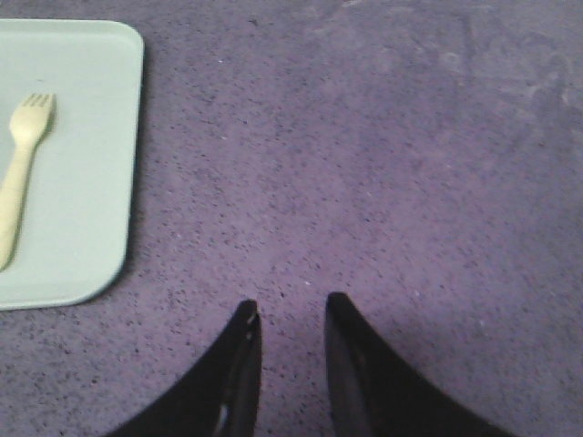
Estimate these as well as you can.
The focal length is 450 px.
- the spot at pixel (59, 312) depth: 11 in
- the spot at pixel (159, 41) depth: 17 in
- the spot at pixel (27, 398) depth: 10 in
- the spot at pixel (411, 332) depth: 12 in
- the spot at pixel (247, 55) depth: 17 in
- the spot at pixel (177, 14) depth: 17 in
